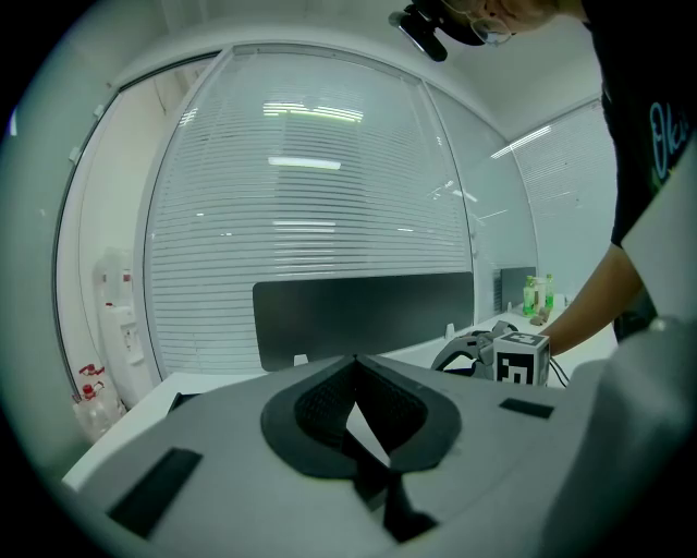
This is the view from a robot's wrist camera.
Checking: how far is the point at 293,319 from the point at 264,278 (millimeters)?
134 mm
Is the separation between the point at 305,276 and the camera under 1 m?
Yes
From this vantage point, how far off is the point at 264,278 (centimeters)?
40.3 cm
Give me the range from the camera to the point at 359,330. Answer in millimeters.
449 mm
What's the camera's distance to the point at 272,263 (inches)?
16.2 in
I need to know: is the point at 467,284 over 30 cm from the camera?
Yes
